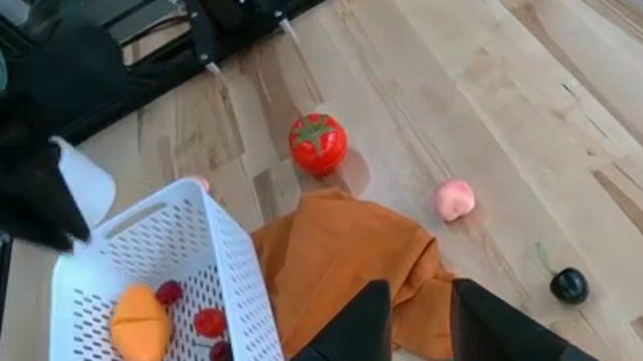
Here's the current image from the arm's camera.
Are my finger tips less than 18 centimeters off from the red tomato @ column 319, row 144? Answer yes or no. No
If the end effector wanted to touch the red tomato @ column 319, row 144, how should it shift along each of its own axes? Left: 6.3 centimeters, down: 5.2 centimeters, forward: 36.0 centimeters
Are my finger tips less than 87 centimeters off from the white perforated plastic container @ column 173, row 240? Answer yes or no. Yes
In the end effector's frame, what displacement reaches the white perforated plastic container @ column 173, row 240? Left: 19.2 centimeters, down: 12.9 centimeters, forward: 32.1 centimeters
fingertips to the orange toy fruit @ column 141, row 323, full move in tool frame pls Left: 20.7 centimeters, down: 18.1 centimeters, forward: 26.9 centimeters
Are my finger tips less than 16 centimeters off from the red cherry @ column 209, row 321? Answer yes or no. No
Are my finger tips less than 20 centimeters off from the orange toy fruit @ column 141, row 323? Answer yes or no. No
